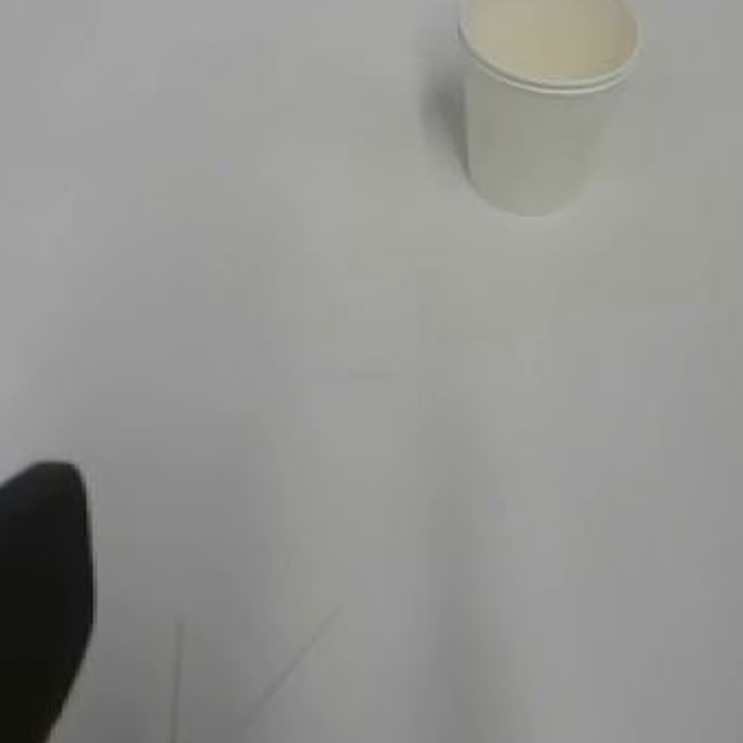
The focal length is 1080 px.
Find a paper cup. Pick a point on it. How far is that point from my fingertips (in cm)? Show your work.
Where the fingertips would meet: at (509, 520), depth ≈ 12.0 cm
Paper cup: at (549, 38), depth ≈ 43.6 cm
Forward = object depth − fingertip depth = 43.6 − 12.0 = 31.6 cm
Right of the fingertips ≈ 2.2 cm
Down from the fingertips ≈ -11.0 cm
Total distance = √(forward² + right² + down²) = √(31.6² + 2.2² + (-11.0)²) = 33.5 cm
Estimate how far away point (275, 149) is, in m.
0.46
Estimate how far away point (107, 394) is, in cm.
37.5
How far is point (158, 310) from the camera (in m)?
0.40
